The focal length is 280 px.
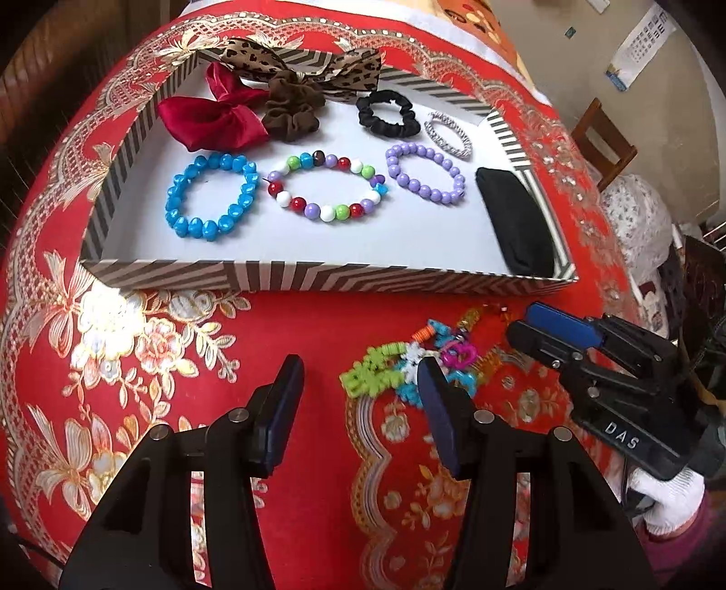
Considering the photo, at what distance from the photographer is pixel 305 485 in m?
0.116

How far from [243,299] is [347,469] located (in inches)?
4.08

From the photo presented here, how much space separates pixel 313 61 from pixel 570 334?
12.29 inches

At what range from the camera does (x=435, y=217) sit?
0.635ft

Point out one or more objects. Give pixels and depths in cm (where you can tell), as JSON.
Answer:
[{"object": "colourful plastic charm bracelet", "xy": [408, 363]}, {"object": "wooden chair", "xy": [598, 140]}, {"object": "mixed-colour bracelet", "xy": [327, 187]}, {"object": "silver bracelet", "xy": [448, 134]}, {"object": "red floral cloth", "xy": [135, 363], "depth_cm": 10.8}, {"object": "blue bead bracelet", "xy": [209, 195]}]

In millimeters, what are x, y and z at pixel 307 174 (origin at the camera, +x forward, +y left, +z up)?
(172, 35, 82)

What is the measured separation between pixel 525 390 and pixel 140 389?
0.810ft

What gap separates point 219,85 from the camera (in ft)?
0.482

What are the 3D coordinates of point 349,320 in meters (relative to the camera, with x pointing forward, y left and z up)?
(0.151, 0.005, -0.012)

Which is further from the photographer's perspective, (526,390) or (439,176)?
(439,176)

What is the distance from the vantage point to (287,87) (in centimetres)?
15.6

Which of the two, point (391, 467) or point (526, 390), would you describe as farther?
point (526, 390)

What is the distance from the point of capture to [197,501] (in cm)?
9.5

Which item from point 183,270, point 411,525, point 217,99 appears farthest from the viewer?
point 217,99

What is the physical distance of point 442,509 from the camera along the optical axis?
0.426ft

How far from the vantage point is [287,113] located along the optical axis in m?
0.164

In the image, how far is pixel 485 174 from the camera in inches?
8.28

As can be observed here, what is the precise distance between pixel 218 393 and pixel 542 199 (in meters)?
0.293
